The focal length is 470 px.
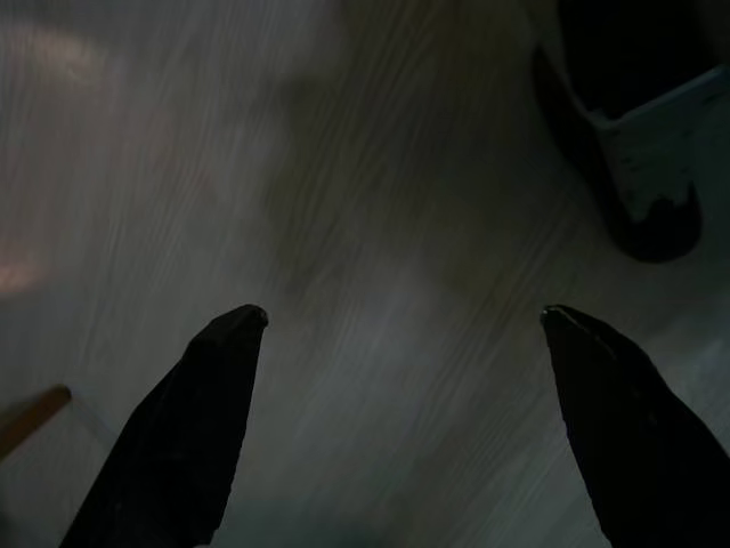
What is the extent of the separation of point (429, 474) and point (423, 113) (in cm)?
28.9

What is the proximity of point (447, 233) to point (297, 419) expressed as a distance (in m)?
0.210

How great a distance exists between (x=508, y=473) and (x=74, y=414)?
455mm

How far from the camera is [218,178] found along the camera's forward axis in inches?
14.54

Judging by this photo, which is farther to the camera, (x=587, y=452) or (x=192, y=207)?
(x=192, y=207)

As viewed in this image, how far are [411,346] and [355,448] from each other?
11.3 cm

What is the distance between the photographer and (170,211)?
0.393m

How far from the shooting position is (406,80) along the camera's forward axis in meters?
0.309

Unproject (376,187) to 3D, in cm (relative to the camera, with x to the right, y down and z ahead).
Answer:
(0.5, -6.0, 33.3)

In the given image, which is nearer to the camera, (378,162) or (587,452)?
(587,452)

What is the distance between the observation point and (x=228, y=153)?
1.180 ft

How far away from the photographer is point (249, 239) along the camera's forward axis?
1.231ft

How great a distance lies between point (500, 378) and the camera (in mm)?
351

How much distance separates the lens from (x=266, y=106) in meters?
0.340

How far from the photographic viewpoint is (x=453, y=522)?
1.313ft

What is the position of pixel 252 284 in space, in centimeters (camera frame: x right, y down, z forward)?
(-9.7, 1.1, 38.6)

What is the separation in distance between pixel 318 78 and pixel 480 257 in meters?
0.169

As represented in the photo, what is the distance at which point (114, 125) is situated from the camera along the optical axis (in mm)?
385

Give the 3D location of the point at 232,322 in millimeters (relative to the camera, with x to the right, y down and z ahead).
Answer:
(-28, 10, 93)

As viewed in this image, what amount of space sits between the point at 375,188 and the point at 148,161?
0.198m
